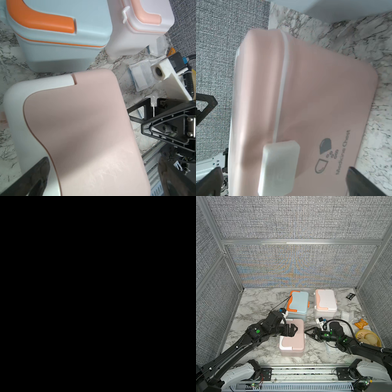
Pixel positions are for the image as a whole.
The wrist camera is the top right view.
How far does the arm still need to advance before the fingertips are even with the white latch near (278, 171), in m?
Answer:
Estimated 0.009 metres.
